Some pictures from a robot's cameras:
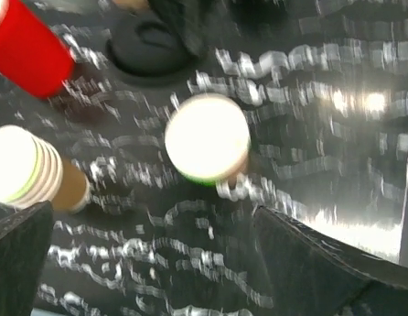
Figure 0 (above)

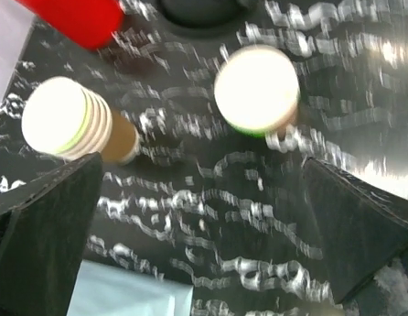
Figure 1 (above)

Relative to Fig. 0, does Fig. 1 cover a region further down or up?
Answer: down
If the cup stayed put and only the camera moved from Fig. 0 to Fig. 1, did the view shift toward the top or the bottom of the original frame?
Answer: the bottom
